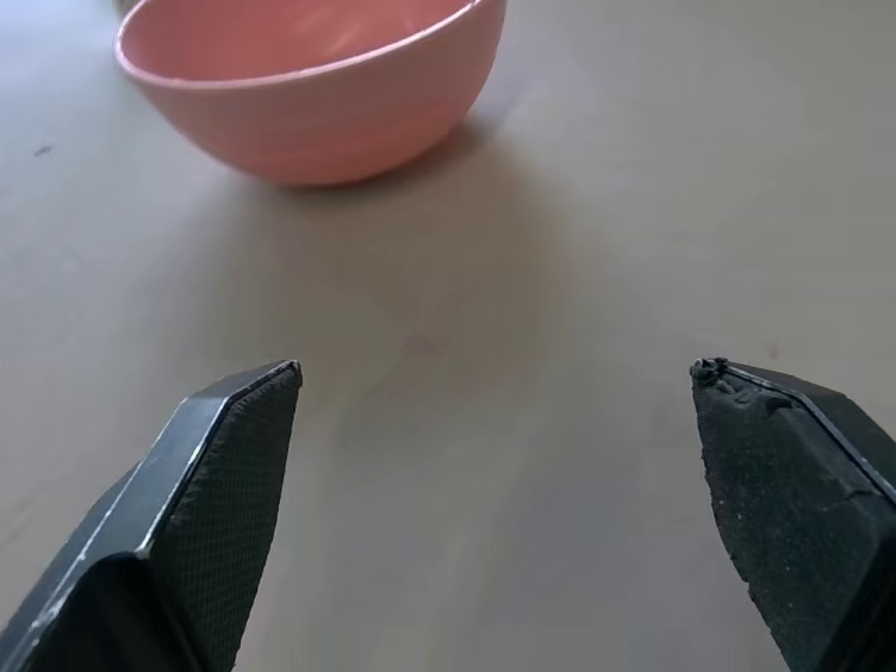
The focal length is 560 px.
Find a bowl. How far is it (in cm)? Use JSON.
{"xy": [308, 84], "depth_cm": 14.0}
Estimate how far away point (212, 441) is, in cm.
6.8
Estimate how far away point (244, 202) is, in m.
0.200
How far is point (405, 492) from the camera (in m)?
0.117
